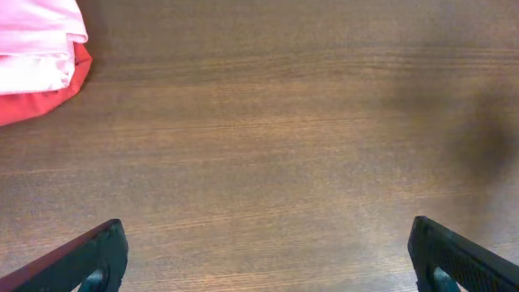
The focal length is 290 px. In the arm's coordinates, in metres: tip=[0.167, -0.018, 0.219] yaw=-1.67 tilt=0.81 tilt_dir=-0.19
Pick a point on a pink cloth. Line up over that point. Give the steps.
Pink cloth: at (31, 21)
Where the gripper would land: (247, 235)
Gap right in the picture ≈ -0.242 m
Gap up in the picture ≈ 0.214 m
Picture right, in the arm's axes = (cos(yaw), sin(yaw)) = (cos(-1.67), sin(-1.67)) = (-0.099, -0.995)
Picture up, in the arm's axes = (-sin(yaw), cos(yaw)) = (0.995, -0.099)
Move = gap right × picture right + gap up × picture up = -0.242 × (-0.099, -0.995) + 0.214 × (0.995, -0.099) = (0.237, 0.220) m
Target = tip + move = (0.167, -0.018) + (0.237, 0.220) = (0.404, 0.202) m
Length of the move = √(0.237² + 0.220²) = 0.323 m
Lined up to begin with (within 0.02 m)? 0.323 ≥ 0.02, so no
